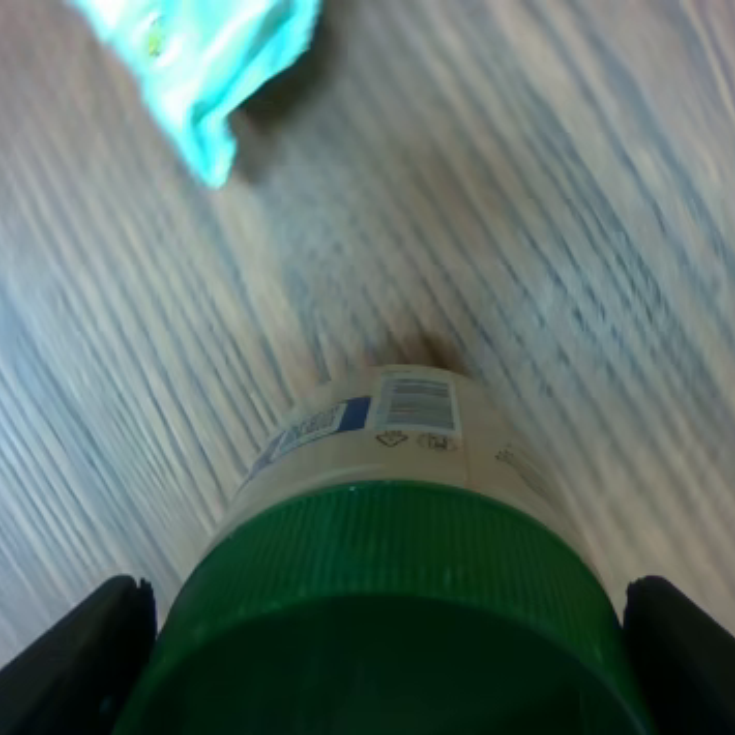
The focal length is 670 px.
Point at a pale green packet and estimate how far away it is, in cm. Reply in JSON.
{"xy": [203, 48], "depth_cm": 13.3}
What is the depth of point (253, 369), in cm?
18.6
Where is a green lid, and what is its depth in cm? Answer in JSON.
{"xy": [394, 618], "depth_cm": 7.2}
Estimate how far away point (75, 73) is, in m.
0.17
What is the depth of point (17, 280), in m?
0.18
